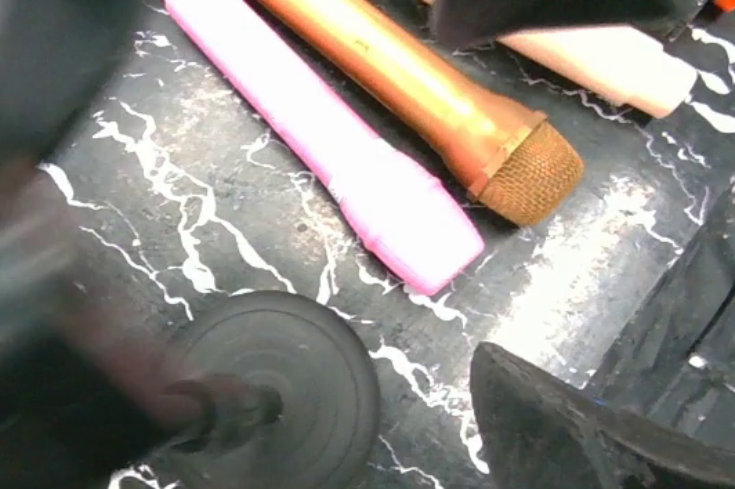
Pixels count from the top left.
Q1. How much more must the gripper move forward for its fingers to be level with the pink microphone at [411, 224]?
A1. Approximately 10.5 cm.

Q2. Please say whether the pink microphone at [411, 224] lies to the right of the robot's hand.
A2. Yes.

